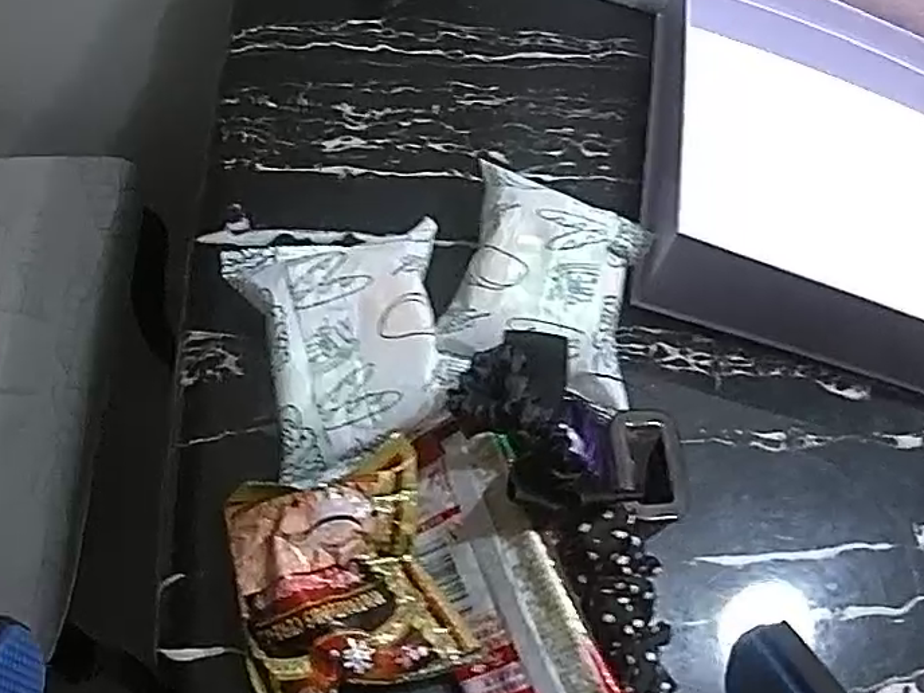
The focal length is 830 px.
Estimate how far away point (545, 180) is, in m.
0.45
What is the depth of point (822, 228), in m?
0.43
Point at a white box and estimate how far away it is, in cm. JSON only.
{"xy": [877, 204], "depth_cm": 44.8}
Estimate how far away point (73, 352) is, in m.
0.78
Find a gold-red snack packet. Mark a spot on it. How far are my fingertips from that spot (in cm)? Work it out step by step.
Where the fingertips would meet: at (379, 592), depth ≈ 13.1 cm
Gold-red snack packet: at (340, 605), depth ≈ 31.7 cm
Forward = object depth - fingertip depth = 31.7 - 13.1 = 18.6 cm
Right of the fingertips ≈ -1.6 cm
Down from the fingertips ≈ 5.5 cm
Straight-line distance = √(forward² + right² + down²) = √(18.6² + (-1.6)² + 5.5²) = 19.5 cm
